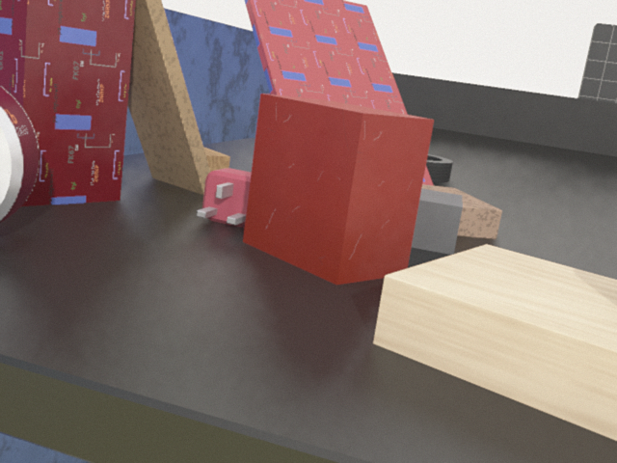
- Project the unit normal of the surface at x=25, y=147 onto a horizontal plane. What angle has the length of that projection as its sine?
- around 77°
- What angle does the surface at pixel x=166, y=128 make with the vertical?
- around 27°
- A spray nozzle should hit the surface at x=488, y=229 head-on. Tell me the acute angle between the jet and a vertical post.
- around 90°
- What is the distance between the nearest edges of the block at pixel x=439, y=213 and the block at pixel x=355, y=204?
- around 2.0 inches
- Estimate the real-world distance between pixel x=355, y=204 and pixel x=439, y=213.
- around 4.9 inches
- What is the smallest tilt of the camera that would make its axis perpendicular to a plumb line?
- around 13°
